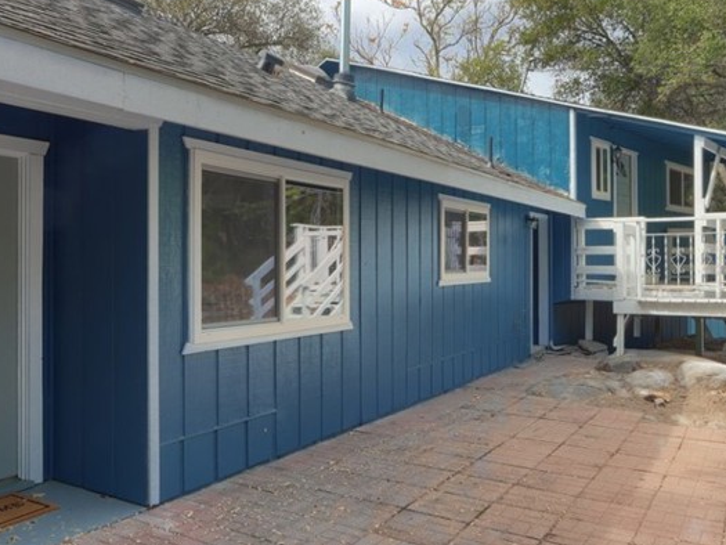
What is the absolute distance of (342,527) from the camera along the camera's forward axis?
3846mm

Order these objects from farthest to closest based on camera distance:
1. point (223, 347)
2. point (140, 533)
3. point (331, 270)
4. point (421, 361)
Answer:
1. point (421, 361)
2. point (331, 270)
3. point (223, 347)
4. point (140, 533)

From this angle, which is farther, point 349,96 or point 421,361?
point 349,96

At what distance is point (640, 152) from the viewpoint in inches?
543

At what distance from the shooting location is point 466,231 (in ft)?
27.2

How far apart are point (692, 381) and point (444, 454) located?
4.06 metres

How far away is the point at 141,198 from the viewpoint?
406 cm

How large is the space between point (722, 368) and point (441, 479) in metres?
4.93

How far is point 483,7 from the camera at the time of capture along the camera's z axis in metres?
20.6

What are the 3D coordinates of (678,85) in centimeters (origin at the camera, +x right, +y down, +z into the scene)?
(714, -428, 1593)

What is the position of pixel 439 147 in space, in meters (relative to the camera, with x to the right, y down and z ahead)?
(0.96, -1.61, 8.85)

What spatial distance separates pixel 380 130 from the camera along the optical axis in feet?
23.4

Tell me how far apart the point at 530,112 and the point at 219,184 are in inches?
332

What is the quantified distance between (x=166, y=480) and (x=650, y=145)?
12940mm

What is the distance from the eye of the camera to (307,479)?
4.65 m

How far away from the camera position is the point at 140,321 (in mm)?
4049

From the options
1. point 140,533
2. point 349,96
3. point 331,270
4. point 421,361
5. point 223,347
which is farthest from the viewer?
point 349,96

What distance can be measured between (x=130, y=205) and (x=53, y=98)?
2.97 feet

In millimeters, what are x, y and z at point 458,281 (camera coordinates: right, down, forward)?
(1074, 92, 7960)

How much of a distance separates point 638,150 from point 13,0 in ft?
40.8

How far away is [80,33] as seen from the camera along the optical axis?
11.8 ft

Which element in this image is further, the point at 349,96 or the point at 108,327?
the point at 349,96

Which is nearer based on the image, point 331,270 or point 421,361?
point 331,270
